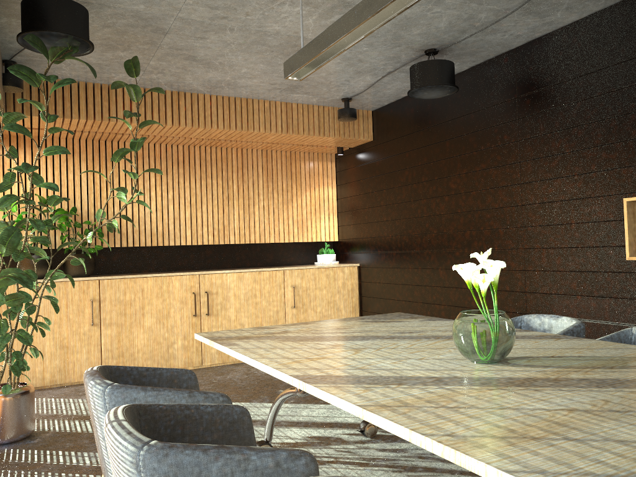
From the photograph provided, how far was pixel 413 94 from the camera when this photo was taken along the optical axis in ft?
18.5

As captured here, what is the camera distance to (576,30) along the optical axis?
196 inches

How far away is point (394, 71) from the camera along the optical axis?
6153 millimetres

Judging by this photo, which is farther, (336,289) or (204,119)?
(336,289)

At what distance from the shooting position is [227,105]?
22.9 feet

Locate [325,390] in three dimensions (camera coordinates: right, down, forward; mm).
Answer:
(31, 612, 2220)

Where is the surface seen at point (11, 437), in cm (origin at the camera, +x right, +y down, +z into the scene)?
(-250, 162, 449)

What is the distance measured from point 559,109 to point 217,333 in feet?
12.3

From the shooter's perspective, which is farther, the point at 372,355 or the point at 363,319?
the point at 363,319

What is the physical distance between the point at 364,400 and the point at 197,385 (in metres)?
1.48

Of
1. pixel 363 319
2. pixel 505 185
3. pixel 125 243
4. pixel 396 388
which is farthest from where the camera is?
pixel 125 243

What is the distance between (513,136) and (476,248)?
129 centimetres

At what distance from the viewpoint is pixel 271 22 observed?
480 centimetres

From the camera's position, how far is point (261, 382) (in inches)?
250

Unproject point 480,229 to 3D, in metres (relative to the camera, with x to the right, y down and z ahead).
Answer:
(1.80, -0.10, 6.11)

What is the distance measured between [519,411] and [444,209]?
495cm

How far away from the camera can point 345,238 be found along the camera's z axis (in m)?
8.77

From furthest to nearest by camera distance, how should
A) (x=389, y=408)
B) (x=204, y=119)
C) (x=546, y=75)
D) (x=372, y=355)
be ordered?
(x=204, y=119)
(x=546, y=75)
(x=372, y=355)
(x=389, y=408)

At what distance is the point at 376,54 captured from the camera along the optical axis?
18.6 ft

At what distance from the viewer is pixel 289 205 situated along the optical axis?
338 inches

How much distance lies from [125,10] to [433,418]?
4.10 metres

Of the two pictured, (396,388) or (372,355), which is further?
(372,355)

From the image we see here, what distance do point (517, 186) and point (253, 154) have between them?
412 cm
